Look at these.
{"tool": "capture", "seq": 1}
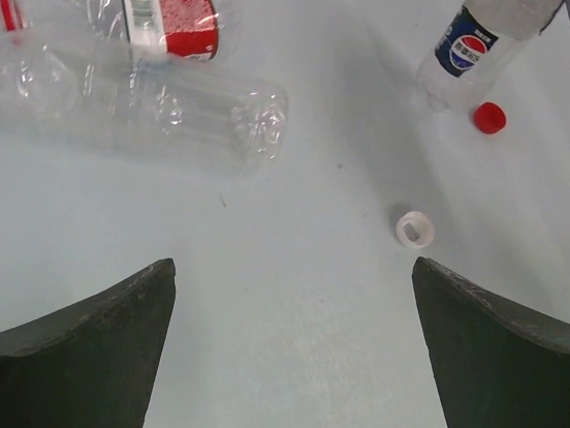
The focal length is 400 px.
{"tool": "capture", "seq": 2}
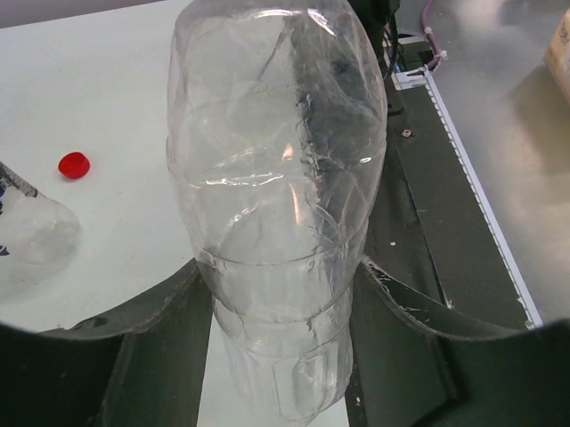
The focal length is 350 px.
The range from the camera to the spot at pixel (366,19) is thirty-four centimetres.
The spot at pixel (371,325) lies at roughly eleven centimetres from the camera.
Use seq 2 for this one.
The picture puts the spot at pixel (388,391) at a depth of nine centimetres.
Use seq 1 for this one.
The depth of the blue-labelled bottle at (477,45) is twenty-nine centimetres.
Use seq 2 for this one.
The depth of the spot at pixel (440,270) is thirty centimetres.
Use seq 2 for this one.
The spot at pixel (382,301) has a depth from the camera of nine centimetres.
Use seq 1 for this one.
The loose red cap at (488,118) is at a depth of forty centimetres.
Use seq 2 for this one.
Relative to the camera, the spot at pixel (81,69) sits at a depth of fifty centimetres.
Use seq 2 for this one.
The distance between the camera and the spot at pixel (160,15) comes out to fifty-five centimetres.
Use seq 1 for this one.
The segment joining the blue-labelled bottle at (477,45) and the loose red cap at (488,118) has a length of thirteen centimetres.
